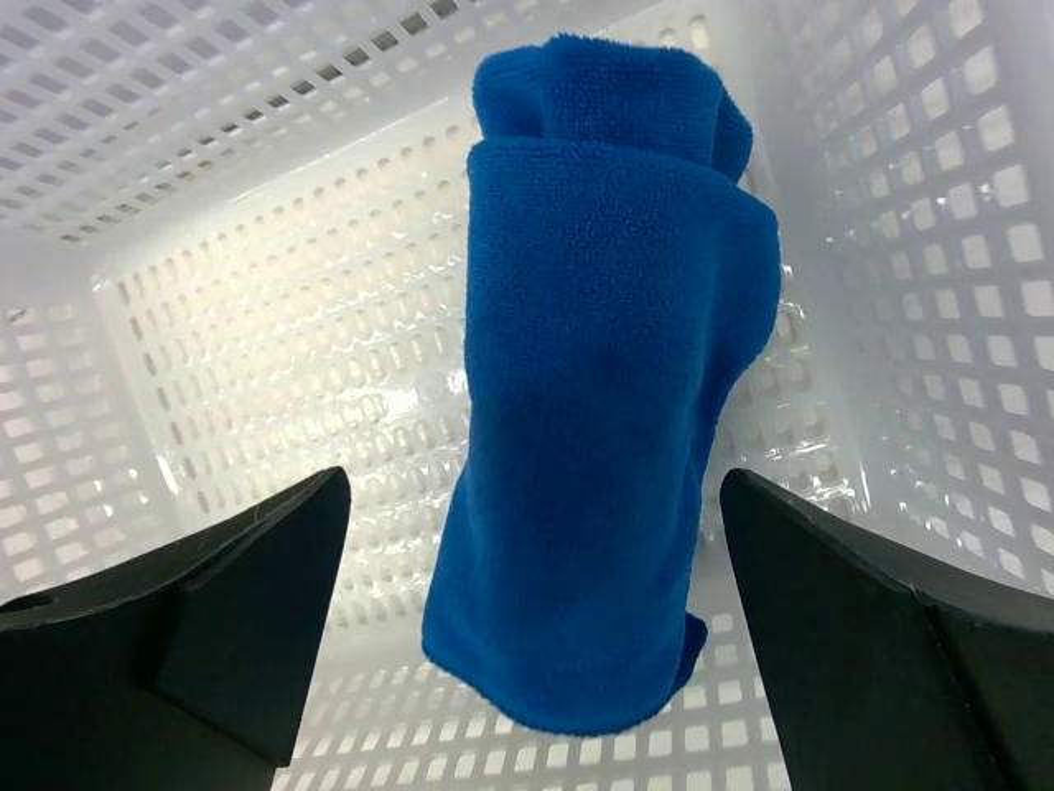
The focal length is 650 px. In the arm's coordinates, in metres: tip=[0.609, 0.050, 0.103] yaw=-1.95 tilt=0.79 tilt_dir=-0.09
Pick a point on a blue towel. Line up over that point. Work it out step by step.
Blue towel: pixel (601, 379)
Going straight down, the gripper lands at: (539, 479)
Gap right in the image ≈ 0.014 m
Gap up in the image ≈ 0.024 m
Image right, in the arm's axes = (cos(yaw), sin(yaw)) = (cos(-1.95), sin(-1.95)) = (-0.370, -0.929)
Image up, in the arm's axes = (-sin(yaw), cos(yaw)) = (0.929, -0.370)
Move = gap right * image right + gap up * image up = 0.014 * (-0.370, -0.929) + 0.024 * (0.929, -0.370) = (0.017, -0.022) m
Target = tip + move = (0.609, 0.050) + (0.017, -0.022) = (0.626, 0.028) m
Distance to move = sqrt(0.017^2 + (-0.022)^2) = 0.028 m
Lined up before the move (within 0.02 m)? 0.028 >= 0.02, so no
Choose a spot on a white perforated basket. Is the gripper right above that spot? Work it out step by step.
White perforated basket: pixel (247, 297)
Going straight down, the gripper lands at: (539, 479)
Gap right in the image ≈ -0.141 m
Gap up in the image ≈ 0.046 m
Image right, in the arm's axes = (cos(yaw), sin(yaw)) = (cos(-1.95), sin(-1.95)) = (-0.370, -0.929)
Image up, in the arm's axes = (-sin(yaw), cos(yaw)) = (0.929, -0.370)
Move = gap right * image right + gap up * image up = -0.141 * (-0.370, -0.929) + 0.046 * (0.929, -0.370) = (0.095, 0.114) m
Target = tip + move = (0.609, 0.050) + (0.095, 0.114) = (0.704, 0.164) m
Distance to move = sqrt(0.095^2 + 0.114^2) = 0.148 m
Lined up (within 0.02 m)? 0.148 >= 0.02, so no
